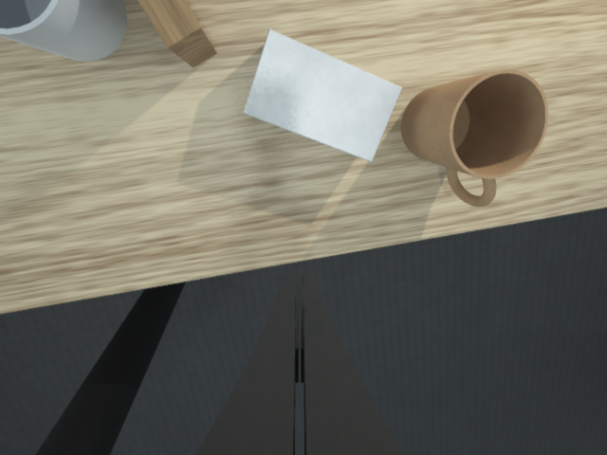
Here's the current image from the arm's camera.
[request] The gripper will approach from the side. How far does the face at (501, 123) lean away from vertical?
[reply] 2 deg
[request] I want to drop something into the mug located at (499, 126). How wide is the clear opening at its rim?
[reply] 7 cm
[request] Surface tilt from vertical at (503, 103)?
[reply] 2 deg
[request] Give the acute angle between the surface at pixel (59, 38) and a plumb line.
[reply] 0 deg
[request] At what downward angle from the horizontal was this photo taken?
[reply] 71 deg
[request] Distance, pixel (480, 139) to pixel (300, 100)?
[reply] 18 cm
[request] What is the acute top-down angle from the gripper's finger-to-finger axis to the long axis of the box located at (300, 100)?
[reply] 20 deg
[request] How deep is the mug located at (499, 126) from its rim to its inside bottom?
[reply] 9 cm
